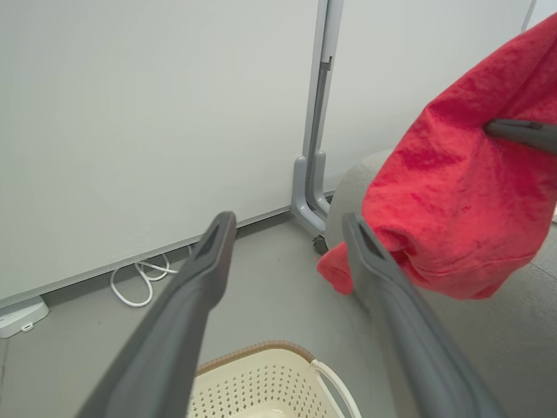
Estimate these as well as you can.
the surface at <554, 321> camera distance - 11.8 inches
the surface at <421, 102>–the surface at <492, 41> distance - 16.0 inches
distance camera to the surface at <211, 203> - 28.1 inches
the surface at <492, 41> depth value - 38.8 inches
